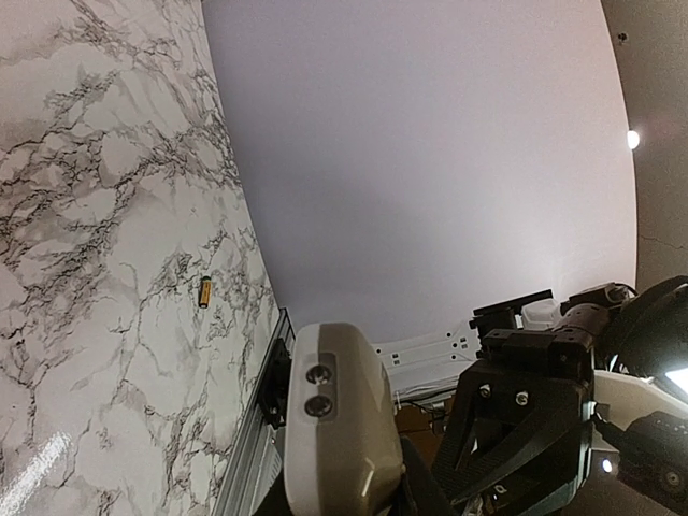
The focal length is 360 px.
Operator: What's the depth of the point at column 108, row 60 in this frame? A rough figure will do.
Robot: I'd estimate 26 centimetres.
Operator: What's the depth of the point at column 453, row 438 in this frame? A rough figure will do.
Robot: I'd estimate 14 centimetres.
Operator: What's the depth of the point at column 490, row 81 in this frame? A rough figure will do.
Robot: I'd estimate 66 centimetres.
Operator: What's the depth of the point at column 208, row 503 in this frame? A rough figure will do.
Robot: I'd estimate 28 centimetres.
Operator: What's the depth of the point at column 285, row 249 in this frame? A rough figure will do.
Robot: I'd estimate 75 centimetres.
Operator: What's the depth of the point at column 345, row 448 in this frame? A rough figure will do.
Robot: I'd estimate 6 centimetres.
